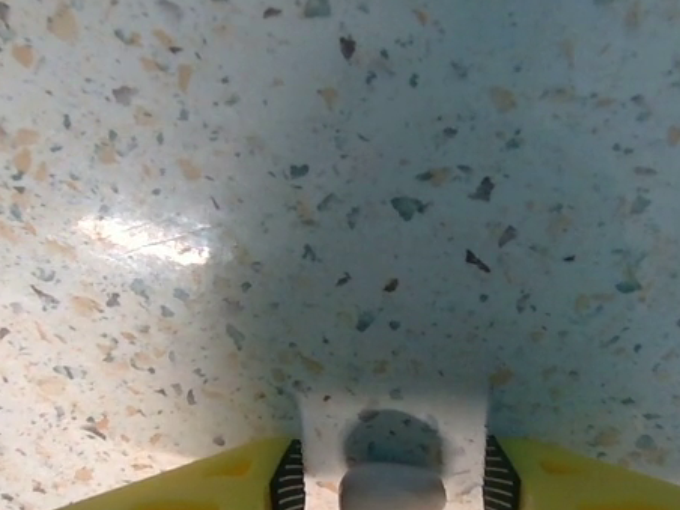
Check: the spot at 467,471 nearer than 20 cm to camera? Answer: Yes
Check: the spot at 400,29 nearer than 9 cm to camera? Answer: Yes
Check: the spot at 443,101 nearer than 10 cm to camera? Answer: Yes
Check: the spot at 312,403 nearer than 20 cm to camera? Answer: Yes
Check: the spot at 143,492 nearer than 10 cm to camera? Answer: Yes
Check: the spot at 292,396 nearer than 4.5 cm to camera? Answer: No
